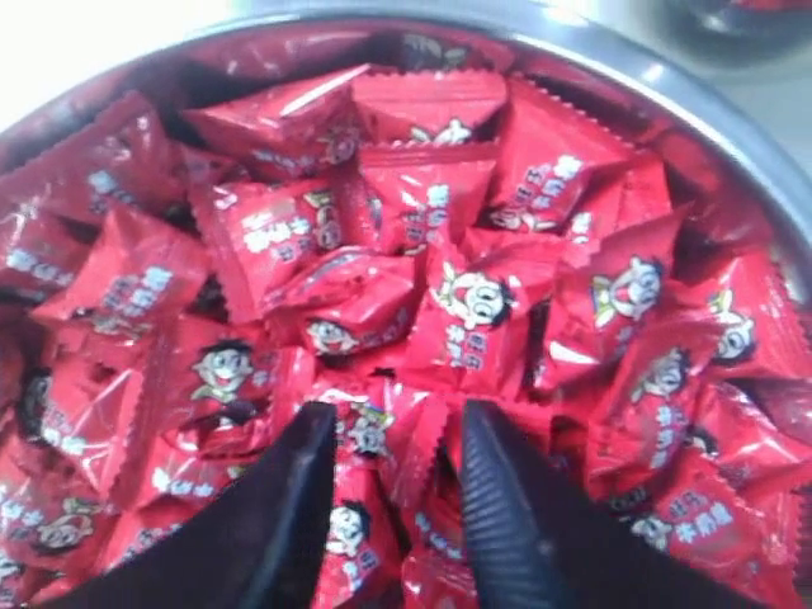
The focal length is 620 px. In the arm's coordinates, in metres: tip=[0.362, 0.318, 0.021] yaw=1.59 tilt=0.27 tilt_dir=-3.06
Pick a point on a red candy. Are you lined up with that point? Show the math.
Red candy: at (421, 107)
Spot straight below the gripper: (401, 436)
Error right in the picture ≈ 0.002 m
Error up in the picture ≈ 0.065 m
Picture right, in the arm's axes = (cos(yaw), sin(yaw)) = (cos(1.59), sin(1.59)) = (-0.019, 1.000)
Picture up, in the arm's axes = (-sin(yaw), cos(yaw)) = (-1.000, -0.019)
Move = error right × picture right + error up × picture up = 0.002 × (-0.019, 1.000) + 0.065 × (-1.000, -0.019) = (-0.065, 0.001) m
Target = tip + move = (0.362, 0.318) + (-0.065, 0.001) = (0.297, 0.319) m
Length of the move = √((-0.065)² + 0.001²) = 0.065 m
Lined up (within 0.02 m)? 0.065 ≥ 0.02, so no
